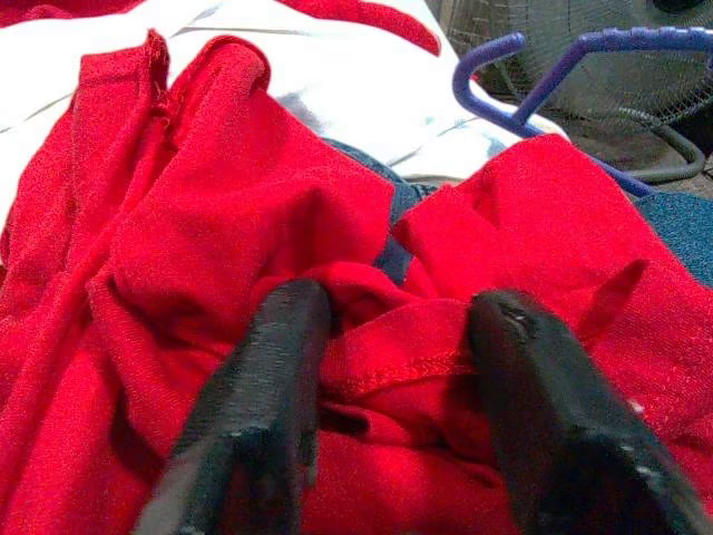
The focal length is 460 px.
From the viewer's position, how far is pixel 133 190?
115mm

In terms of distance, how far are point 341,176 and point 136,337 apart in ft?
0.189

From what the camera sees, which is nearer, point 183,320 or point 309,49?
point 183,320

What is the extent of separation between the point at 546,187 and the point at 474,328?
5.6 centimetres

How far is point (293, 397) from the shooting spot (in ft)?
0.211

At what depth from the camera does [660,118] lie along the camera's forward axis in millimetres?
773

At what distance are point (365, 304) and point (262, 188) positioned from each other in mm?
34

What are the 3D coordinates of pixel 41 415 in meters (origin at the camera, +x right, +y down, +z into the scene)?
(-0.056, 0.026, 0.079)

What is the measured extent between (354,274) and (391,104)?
13.8cm

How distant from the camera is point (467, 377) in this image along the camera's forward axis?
94 millimetres

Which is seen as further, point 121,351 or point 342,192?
point 342,192

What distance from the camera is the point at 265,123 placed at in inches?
5.25

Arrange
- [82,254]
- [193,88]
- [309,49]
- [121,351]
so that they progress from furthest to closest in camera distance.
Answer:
[309,49]
[193,88]
[82,254]
[121,351]

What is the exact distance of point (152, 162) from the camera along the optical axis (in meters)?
0.121

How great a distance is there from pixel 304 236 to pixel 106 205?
5.5 cm

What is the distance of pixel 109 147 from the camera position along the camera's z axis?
0.413ft

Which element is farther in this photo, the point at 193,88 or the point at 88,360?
the point at 193,88

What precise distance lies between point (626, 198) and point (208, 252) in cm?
10.6

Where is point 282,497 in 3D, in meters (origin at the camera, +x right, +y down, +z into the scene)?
(-0.011, 0.032, 0.062)

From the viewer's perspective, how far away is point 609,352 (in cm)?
9.2

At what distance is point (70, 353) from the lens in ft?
0.287

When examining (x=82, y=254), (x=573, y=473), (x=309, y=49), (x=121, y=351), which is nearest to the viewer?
(x=573, y=473)

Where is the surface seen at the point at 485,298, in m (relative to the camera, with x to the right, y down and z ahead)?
(0.025, 0.006, 0.089)
